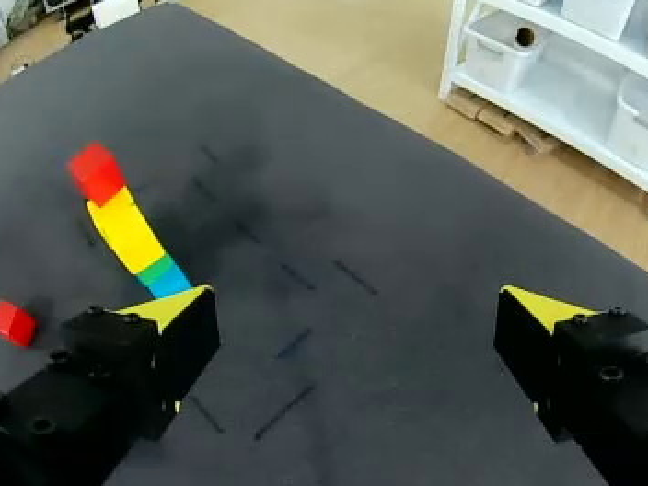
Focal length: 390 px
Operator: Tell me the distance from the viewpoint to point (131, 133).
a: 8.7 in b: 4.4 in c: 17.3 in d: 34.2 in
Robot: c: 17.3 in
Operator: Please tell me the depth of point (613, 159) as seen from the camera.
a: 73.8 in b: 24.9 in c: 42.8 in
Robot: c: 42.8 in
Operator: How far are point (210, 80) and point (505, 177) from each other?
a: 21.4 in b: 43.8 in c: 89.4 in d: 10.5 in
Robot: b: 43.8 in
Operator: Compare the depth of point (566, 17) and point (505, 177). Which is farther?
a: point (505, 177) b: point (566, 17)
Robot: a: point (505, 177)
Operator: Does point (137, 92) appear closer to the camera than point (634, 10) in this picture?
a: No b: Yes
Robot: b: Yes
Operator: What's the depth to point (210, 80)?
a: 8.9 in b: 19.5 in c: 4.1 in
Robot: b: 19.5 in
